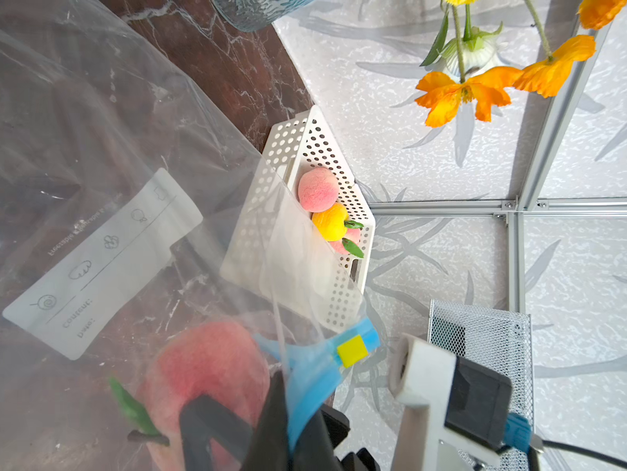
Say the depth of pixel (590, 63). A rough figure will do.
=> about 15 inches
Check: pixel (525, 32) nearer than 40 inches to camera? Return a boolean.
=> true
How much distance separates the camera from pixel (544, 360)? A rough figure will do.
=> about 25 inches
